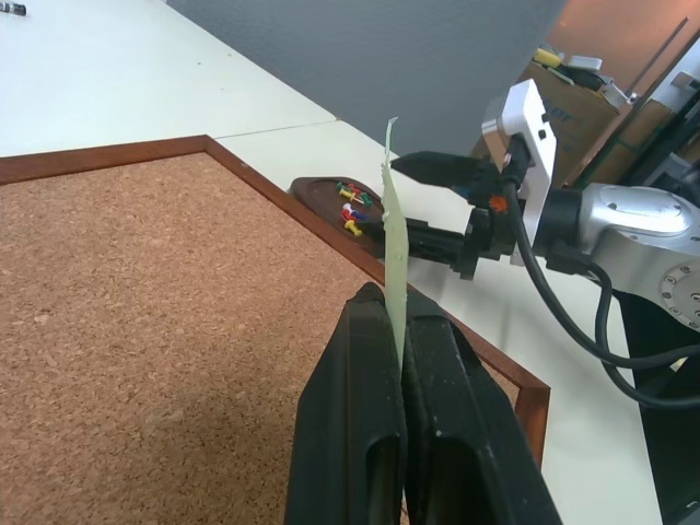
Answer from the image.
[request] Range to the surface at (314, 319) in m? No need to be exact.
[reply] approximately 0.22 metres
[request] Please report the distance between the lens and the surface at (16, 151). Use m. No need to be exact.
[reply] approximately 0.22 metres
[request] How much distance separates the camera from the surface at (668, 255) in m? No need to be exact.
[reply] approximately 0.24 metres
[request] The surface at (549, 295) — depth in m? No need to be exact.
[reply] approximately 0.22 metres
[request] How far is the surface at (78, 455) from where the picture was taken in m? No need to be exact.
[reply] approximately 0.13 metres
[request] the surface at (430, 241) further from lens than the surface at (144, 259)
True or false?
[reply] true
[request] What is the direct line distance between the surface at (430, 241) and the surface at (144, 259) in m? No need to be exact.
[reply] approximately 0.17 metres
